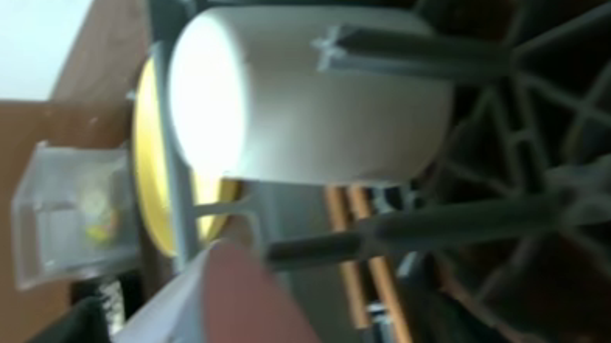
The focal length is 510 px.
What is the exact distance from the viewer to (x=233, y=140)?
161 mm

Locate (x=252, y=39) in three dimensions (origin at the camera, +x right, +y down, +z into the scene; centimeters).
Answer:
(-1.6, -4.0, 15.0)

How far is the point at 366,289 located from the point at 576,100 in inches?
4.80

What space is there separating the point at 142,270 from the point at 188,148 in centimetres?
37.2

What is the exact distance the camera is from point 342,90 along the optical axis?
0.541ft

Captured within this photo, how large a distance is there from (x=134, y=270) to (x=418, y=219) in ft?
1.491

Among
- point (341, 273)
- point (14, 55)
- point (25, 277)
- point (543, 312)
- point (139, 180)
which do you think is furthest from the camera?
point (14, 55)

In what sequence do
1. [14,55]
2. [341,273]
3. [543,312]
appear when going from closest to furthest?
[543,312]
[341,273]
[14,55]

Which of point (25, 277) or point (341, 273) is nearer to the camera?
point (341, 273)

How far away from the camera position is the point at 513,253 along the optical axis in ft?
0.610

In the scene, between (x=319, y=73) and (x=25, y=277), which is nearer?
(x=319, y=73)

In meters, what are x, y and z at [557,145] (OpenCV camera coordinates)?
(0.079, -0.009, 0.168)

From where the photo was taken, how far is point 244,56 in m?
0.150

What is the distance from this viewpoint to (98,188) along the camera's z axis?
55.6 cm

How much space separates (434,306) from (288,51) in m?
0.093

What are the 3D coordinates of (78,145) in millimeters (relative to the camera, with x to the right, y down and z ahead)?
(-374, -43, 797)

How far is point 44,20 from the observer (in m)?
0.734

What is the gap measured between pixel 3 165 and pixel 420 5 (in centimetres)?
103.8

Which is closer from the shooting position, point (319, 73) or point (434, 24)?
point (319, 73)

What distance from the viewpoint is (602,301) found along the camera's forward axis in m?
0.168

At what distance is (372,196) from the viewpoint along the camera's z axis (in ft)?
0.769

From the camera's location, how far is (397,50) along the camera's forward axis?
14.3cm

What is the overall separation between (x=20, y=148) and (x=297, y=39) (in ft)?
3.452
